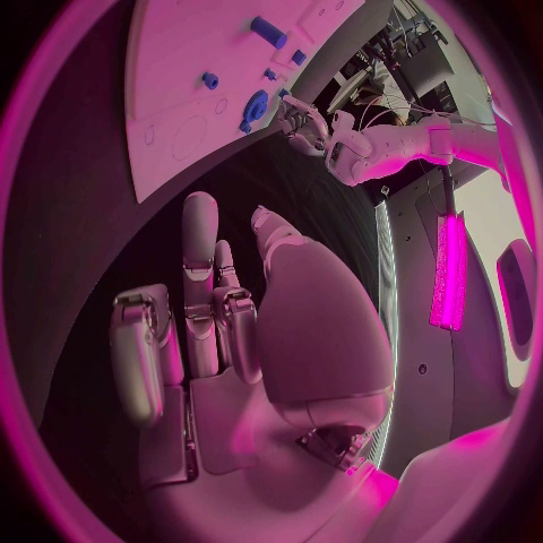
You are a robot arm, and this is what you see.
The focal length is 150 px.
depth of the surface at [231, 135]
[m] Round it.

0.27

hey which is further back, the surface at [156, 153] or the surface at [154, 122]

surface at [156, 153]

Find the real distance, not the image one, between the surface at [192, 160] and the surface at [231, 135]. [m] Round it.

0.10

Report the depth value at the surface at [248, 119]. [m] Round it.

0.25

